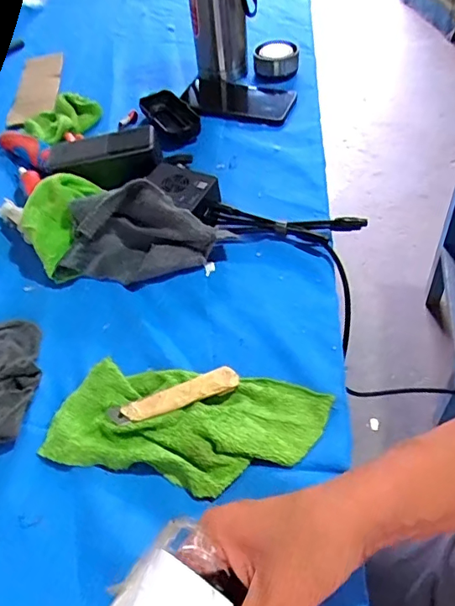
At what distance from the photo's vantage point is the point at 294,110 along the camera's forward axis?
0.690 metres

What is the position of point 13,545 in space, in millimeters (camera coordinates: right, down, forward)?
(-155, 175, 358)

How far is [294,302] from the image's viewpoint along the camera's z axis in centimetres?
47.8

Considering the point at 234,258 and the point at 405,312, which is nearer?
the point at 234,258

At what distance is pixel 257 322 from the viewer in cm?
46.9

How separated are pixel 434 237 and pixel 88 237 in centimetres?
111.6

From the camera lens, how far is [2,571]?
0.348m

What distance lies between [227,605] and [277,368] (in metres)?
0.200

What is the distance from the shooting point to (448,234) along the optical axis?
1002mm

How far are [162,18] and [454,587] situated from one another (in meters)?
0.958

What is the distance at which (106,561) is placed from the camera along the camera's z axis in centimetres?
34.7

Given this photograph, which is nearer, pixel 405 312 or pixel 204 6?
pixel 204 6

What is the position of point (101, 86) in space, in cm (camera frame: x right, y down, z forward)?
(-19.4, -33.2, 76.8)

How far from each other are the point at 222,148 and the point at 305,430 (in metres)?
0.397

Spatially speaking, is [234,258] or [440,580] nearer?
[440,580]

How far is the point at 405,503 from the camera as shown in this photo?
28.6cm

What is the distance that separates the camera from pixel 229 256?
1.715 feet

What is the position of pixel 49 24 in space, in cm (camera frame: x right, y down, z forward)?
(-33.9, -53.2, 95.6)

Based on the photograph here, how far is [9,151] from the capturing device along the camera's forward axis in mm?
661

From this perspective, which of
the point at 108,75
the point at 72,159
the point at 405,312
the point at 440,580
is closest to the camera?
the point at 440,580

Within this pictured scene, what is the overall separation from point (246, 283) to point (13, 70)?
62.0 centimetres

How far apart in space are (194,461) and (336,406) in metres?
0.122

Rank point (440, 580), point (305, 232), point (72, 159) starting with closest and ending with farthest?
point (440, 580)
point (305, 232)
point (72, 159)
